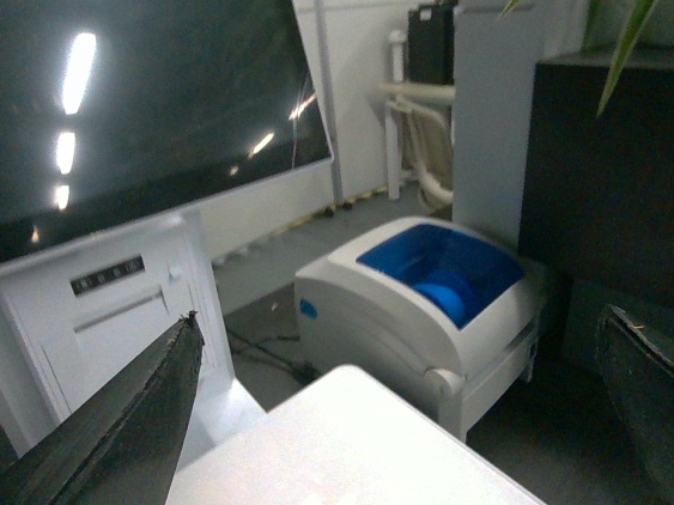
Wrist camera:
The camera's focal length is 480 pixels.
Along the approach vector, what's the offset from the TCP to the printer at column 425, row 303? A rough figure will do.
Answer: 0.27 metres.
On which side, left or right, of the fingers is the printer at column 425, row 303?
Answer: Right.
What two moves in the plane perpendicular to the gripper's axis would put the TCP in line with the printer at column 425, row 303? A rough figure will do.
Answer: Right by 0.06 metres, down by 0.22 metres.
